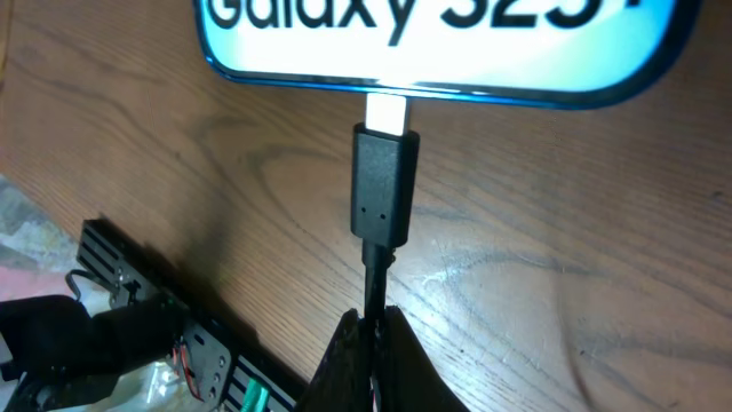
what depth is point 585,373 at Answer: Maybe 23.0 centimeters.
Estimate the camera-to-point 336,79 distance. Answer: The depth is 6.6 centimeters.
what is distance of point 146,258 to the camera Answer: It's about 44.3 centimeters away.
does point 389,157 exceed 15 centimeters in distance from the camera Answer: no
